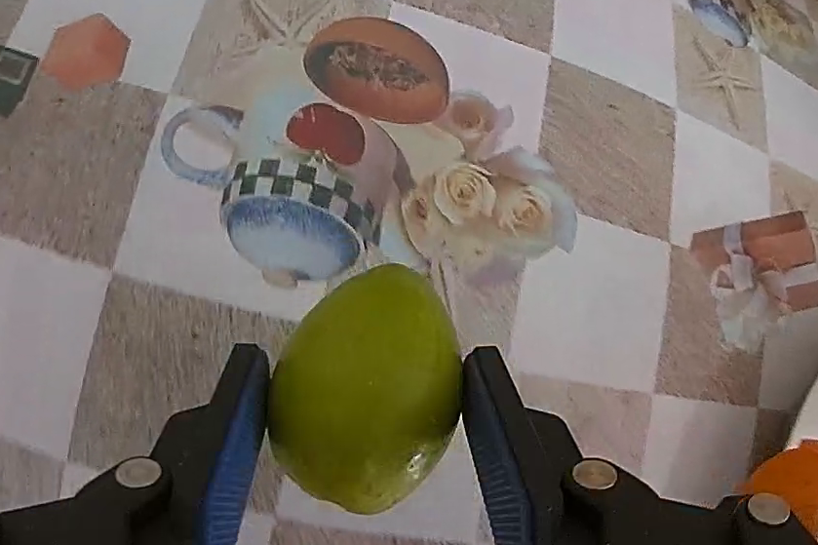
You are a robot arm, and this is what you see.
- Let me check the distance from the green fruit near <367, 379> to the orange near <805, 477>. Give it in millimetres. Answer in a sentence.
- From the green fruit near <367, 379> to the orange near <805, 477> it is 223 millimetres.
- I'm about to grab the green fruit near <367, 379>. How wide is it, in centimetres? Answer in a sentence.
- The width across the green fruit near <367, 379> works out to 4 centimetres.
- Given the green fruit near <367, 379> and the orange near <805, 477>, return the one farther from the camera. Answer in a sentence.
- Looking at the green fruit near <367, 379> and the orange near <805, 477>, the one further back is the orange.
